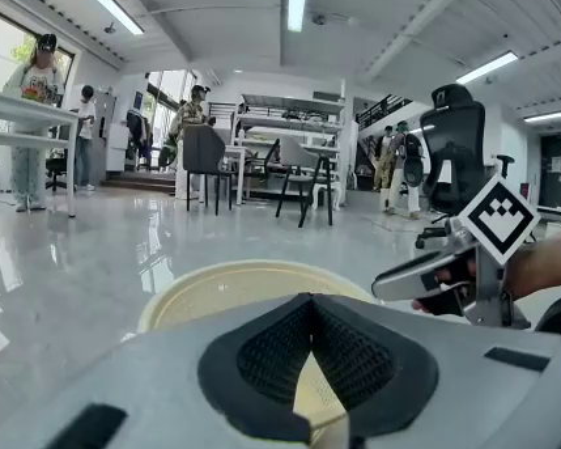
Query: Is distance camera to the point at (362, 284) smaller than 1.7 m?
Result: yes
Query: Does the point at (304, 68) sit beyond the 2 m mark from the camera?
Result: yes
Query: Camera distance of the point at (436, 145) (metres)?
Result: around 1.07 m
Query: How do the point at (476, 246) and the point at (275, 46) compare, which is closer to the camera?
Result: the point at (476, 246)
Query: Is the point at (230, 177) nearer to the camera than the point at (391, 200), or the other way round?
Result: the point at (230, 177)
